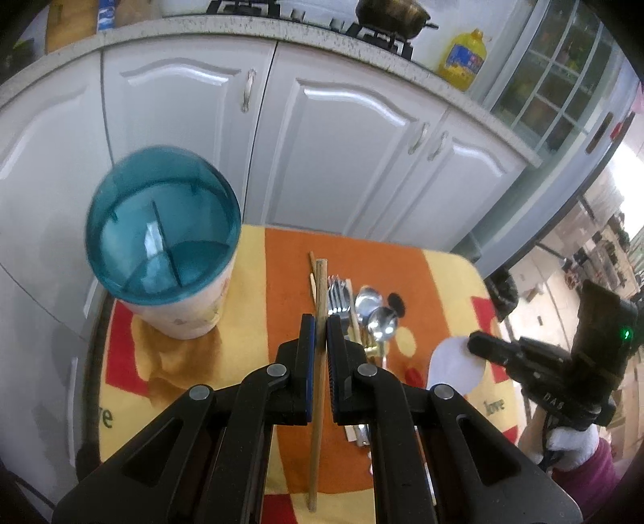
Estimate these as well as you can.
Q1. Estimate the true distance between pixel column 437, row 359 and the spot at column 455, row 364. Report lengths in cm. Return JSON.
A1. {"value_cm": 2.0}

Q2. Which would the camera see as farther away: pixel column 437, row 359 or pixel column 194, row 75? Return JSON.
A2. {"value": "pixel column 194, row 75"}

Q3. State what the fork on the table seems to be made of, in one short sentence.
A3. The fork seems to be made of shiny metal, probably stainless steel.

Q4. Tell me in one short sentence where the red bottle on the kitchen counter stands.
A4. The bottle on the counter is yellow, not red, and it stands to the right of the stove.

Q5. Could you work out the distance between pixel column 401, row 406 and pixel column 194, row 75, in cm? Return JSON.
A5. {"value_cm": 64.1}

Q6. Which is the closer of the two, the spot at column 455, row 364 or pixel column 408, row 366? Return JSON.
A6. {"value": "spot at column 455, row 364"}

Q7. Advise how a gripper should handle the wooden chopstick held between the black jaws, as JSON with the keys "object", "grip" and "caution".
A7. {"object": "wooden chopstick", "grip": "pinch it firmly across its thin width", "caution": "avoid squeezing or bending it hard enough to snap it"}

